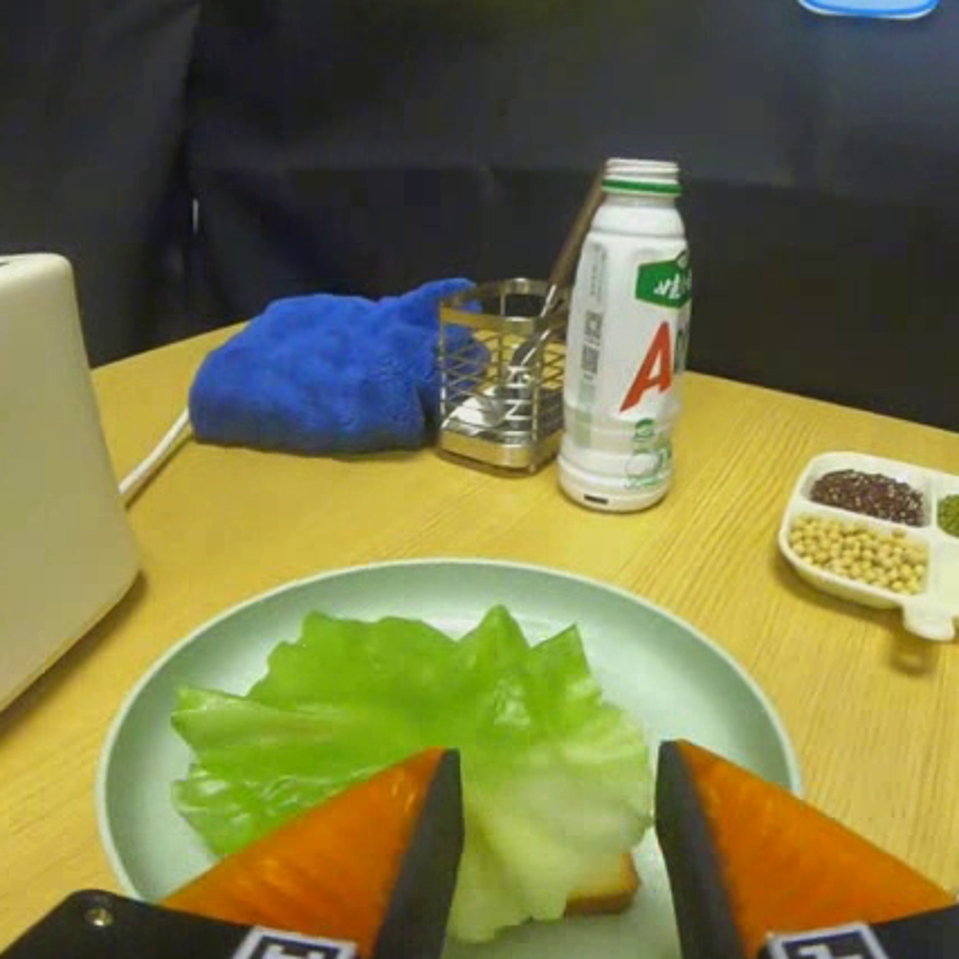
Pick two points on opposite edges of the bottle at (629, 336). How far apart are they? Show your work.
Actual size ≈ 6.1 cm
Endpoints: (566, 332), (687, 340)
Size in pixels = √((687 − 566)² + (340 − 332)²) = 121 px
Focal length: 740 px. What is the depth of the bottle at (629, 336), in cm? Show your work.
Distance from the camera = focal length × actual size / size in pixels = 740 × 6.1 / 121 = 37.3 cm
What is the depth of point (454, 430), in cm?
44.5
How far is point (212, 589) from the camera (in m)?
0.310
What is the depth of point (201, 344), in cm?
63.8
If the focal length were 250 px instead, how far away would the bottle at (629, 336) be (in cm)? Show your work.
Distance from the camera = focal length × actual size / size in pixels = 250 × 6.1 / 121 = 12.6 cm
